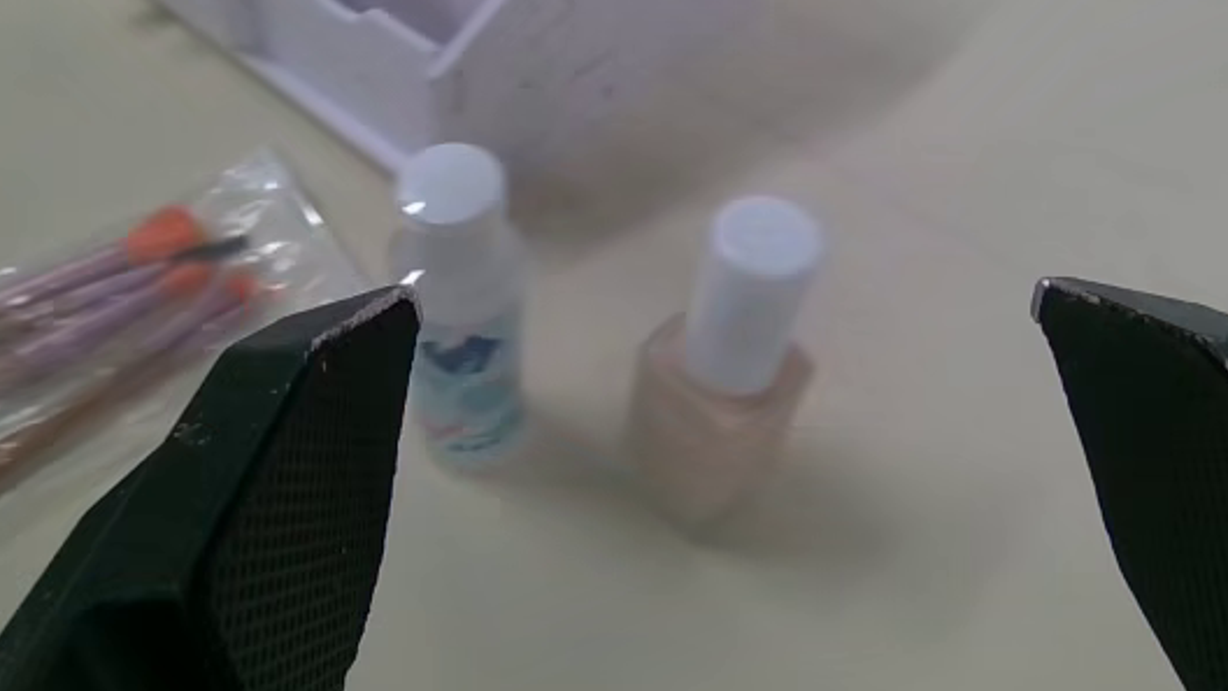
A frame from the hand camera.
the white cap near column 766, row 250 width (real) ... 2.1 centimetres
